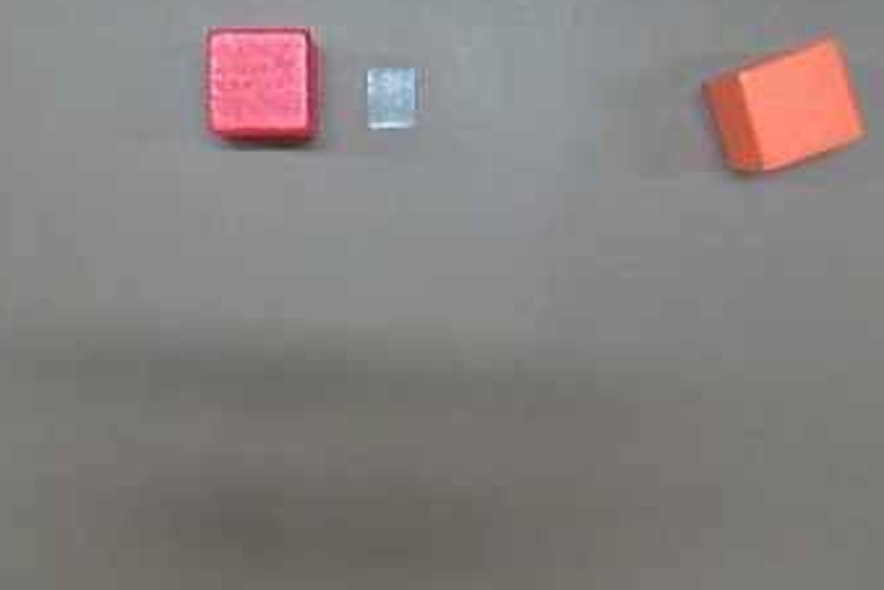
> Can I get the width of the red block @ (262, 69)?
5.2 centimeters.
